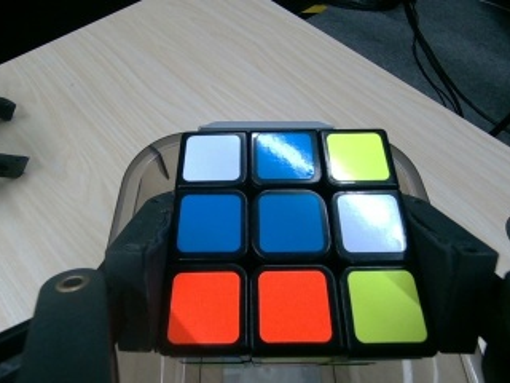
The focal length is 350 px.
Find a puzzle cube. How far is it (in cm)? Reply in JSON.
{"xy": [289, 240], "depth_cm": 8.3}
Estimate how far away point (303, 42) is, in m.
0.454
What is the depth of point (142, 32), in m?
0.459
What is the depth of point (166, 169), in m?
0.209
